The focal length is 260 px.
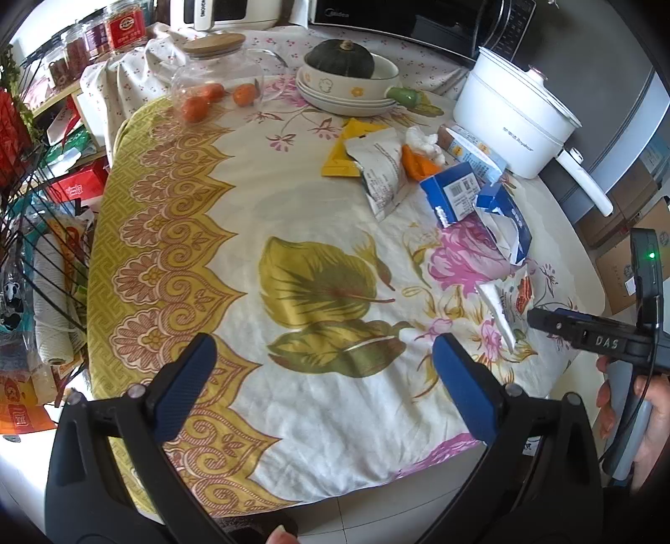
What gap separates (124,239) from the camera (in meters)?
0.207

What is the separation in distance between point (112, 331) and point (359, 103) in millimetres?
395

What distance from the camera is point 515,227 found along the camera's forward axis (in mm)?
250

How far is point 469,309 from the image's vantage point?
0.739 feet

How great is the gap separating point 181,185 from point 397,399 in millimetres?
299

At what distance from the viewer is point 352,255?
0.236m

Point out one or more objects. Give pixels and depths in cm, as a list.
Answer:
- floral tablecloth (335, 402): 17.4 cm

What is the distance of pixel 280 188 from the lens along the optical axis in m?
0.260

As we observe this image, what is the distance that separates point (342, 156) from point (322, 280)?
0.149 m

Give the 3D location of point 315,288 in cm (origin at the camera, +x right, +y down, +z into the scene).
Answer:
(-0.7, 2.1, 21.5)

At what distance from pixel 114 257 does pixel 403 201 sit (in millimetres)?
319

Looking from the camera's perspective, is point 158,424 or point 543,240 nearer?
point 158,424

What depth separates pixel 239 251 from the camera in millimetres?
221

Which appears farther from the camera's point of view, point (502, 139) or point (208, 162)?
point (502, 139)

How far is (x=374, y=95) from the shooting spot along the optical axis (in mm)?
299

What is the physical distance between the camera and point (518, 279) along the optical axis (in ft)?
0.706

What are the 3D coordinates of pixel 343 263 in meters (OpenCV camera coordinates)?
(0.017, 0.000, 0.230)

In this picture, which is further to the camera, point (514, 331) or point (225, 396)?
point (514, 331)
